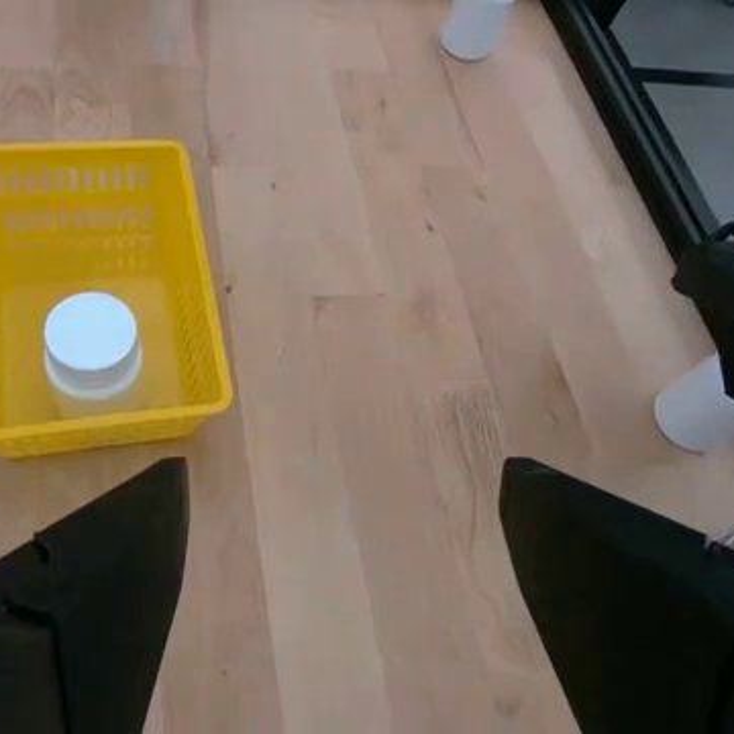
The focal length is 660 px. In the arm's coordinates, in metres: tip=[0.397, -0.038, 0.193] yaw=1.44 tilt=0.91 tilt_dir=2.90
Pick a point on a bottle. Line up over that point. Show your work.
Bottle: pixel (92, 329)
Spot straight below the gripper: (233, 656)
Offset right in the image ≈ -0.066 m
Offset up in the image ≈ 0.105 m
Image right, in the arm's axes = (cos(yaw), sin(yaw)) = (cos(1.44), sin(1.44)) = (0.130, 0.991)
Image up, in the arm's axes = (-sin(yaw), cos(yaw)) = (-0.991, 0.130)
Move = offset right × image right + offset up × image up = -0.066 × (0.130, 0.991) + 0.105 × (-0.991, 0.130) = (-0.113, -0.052) m
Goal = tip + move = (0.397, -0.038) + (-0.113, -0.052) = (0.284, -0.090) m
Length of the move = √((-0.113)² + (-0.052)²) = 0.124 m
Lined up already (within 0.02 m)? 0.124 ≥ 0.02, so no
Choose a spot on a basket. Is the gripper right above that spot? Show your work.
Basket: pixel (68, 213)
Spot straight below the gripper: (233, 656)
Offset right in the image ≈ -0.098 m
Offset up in the image ≈ 0.205 m
Image right, in the arm's axes = (cos(yaw), sin(yaw)) = (cos(1.44), sin(1.44)) = (0.130, 0.991)
Image up, in the arm's axes = (-sin(yaw), cos(yaw)) = (-0.991, 0.130)
Move = offset right × image right + offset up × image up = -0.098 × (0.130, 0.991) + 0.205 × (-0.991, 0.130) = (-0.216, -0.070) m
Goal = tip + move = (0.397, -0.038) + (-0.216, -0.070) = (0.181, -0.108) m
Length of the move = √((-0.216)² + (-0.070)²) = 0.227 m
Lined up (within 0.02 m)? 0.227 ≥ 0.02, so no
